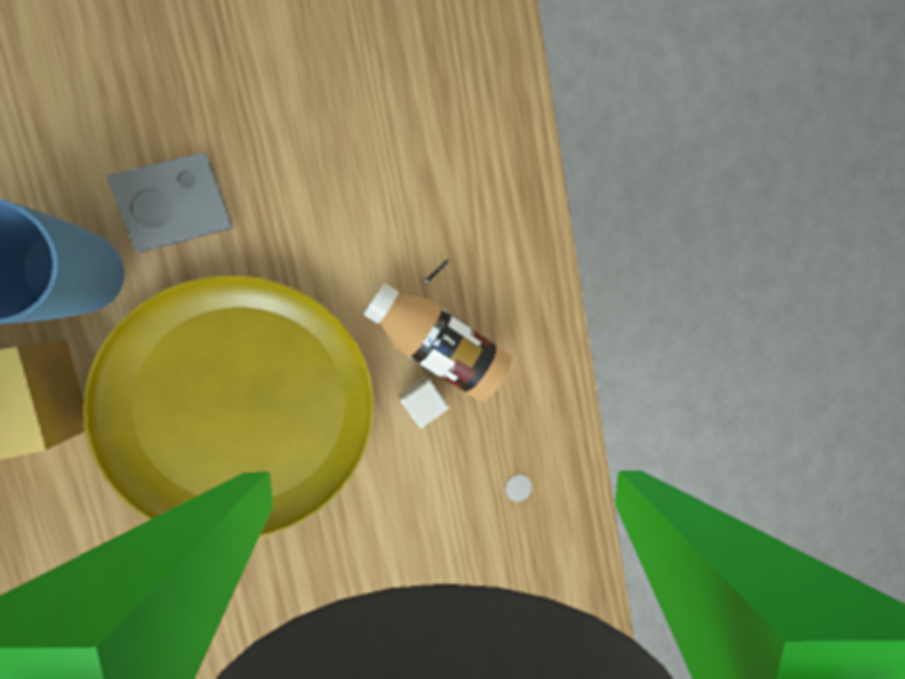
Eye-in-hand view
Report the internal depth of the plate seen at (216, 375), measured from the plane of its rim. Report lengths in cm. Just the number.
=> 1.8
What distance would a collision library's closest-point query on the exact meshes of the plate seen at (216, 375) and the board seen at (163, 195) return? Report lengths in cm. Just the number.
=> 3.5
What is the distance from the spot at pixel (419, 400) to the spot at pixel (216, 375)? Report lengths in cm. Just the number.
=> 15.9
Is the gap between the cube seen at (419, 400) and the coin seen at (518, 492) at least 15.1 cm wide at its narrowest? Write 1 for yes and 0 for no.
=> 0
